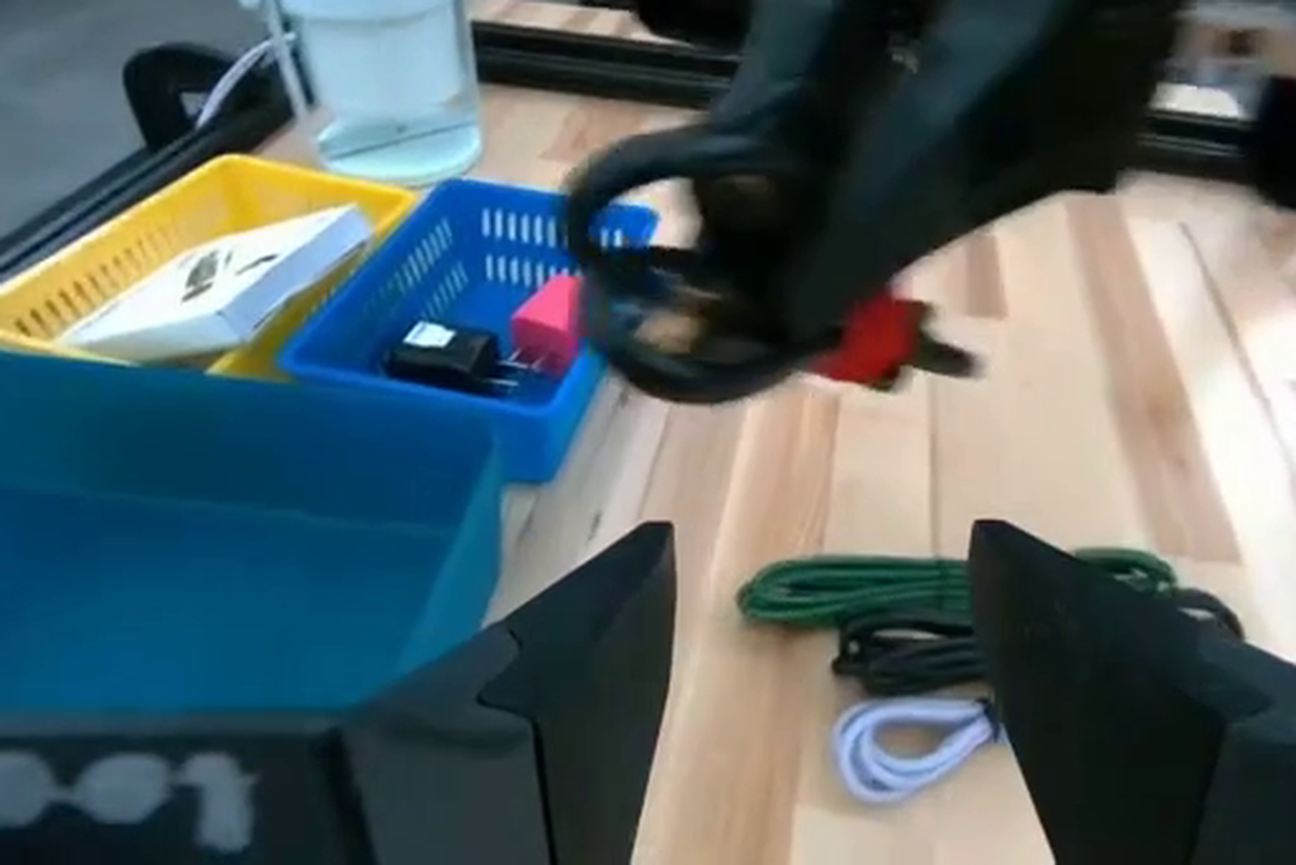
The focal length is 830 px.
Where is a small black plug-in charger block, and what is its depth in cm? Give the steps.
Location: (442, 356)
Edge pixels: (396, 347), (499, 366)
Size in the image = sqrt((499 - 396)^2 + (366 - 347)^2) = 105 px
Physical size ≈ 4.3 cm
Distance = focal length * physical size / size in the image = 830 * 4.3 / 105 = 34.0 cm
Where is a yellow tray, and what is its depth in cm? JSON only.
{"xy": [239, 194], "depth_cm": 41.8}
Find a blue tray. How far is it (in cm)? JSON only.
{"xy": [219, 536], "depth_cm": 31.6}
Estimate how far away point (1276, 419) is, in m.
0.415
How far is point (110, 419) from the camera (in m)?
0.301
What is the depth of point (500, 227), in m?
0.419
